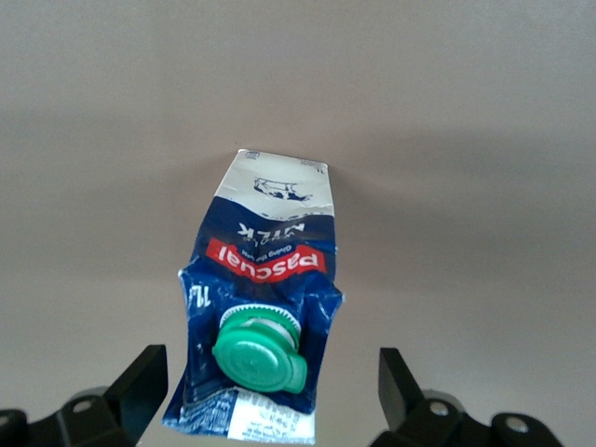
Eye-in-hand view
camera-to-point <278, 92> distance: 0.274 m
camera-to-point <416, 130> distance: 0.286 m
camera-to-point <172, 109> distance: 0.279 m
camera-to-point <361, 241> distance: 0.329 m
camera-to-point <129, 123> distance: 0.284 m
